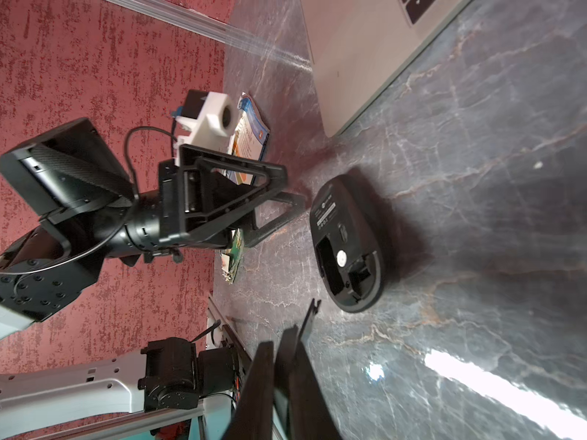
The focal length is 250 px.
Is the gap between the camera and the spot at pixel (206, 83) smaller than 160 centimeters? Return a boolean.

True

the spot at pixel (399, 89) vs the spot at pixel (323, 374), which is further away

The spot at pixel (323, 374)

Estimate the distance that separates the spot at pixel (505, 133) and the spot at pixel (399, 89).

7.4 centimeters

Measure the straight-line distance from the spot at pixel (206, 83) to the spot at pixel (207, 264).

49.6 centimeters

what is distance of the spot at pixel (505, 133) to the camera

12.2 centimeters

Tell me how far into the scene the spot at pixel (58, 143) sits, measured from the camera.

17.2 centimeters

